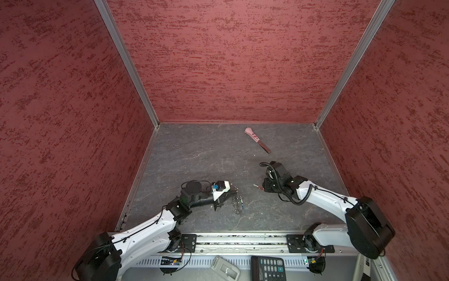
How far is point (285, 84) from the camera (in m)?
1.026
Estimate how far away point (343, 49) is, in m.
0.879
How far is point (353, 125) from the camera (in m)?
0.929
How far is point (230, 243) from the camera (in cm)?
76.4
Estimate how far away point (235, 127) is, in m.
1.220
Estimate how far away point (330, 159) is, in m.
1.112
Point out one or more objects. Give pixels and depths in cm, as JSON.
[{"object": "aluminium front rail", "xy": [208, 243], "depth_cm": 76.4}, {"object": "pink handled knife", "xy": [248, 130], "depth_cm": 115.3}, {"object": "grey plastic device", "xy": [228, 270], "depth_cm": 68.3}, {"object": "black calculator", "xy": [262, 268], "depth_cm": 67.6}]
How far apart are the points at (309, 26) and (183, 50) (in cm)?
62.4
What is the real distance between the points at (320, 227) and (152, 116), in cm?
116.4
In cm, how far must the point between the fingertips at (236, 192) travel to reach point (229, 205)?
18.3
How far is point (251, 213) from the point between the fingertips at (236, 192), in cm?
19.9
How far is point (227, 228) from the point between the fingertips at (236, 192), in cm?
21.2
